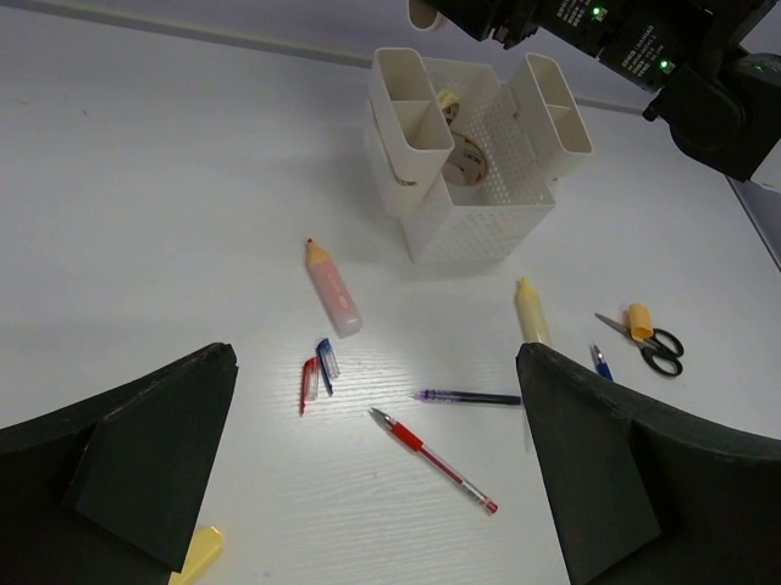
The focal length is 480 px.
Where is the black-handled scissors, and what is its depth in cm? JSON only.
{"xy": [663, 347], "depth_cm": 55.2}
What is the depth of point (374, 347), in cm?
44.1
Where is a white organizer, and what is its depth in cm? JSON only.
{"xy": [525, 122], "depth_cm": 49.1}
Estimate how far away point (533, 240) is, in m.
0.572
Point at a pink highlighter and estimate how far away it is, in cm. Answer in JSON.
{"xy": [339, 307], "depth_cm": 43.7}
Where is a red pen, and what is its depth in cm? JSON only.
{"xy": [405, 435], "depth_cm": 40.4}
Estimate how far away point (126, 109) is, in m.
0.479
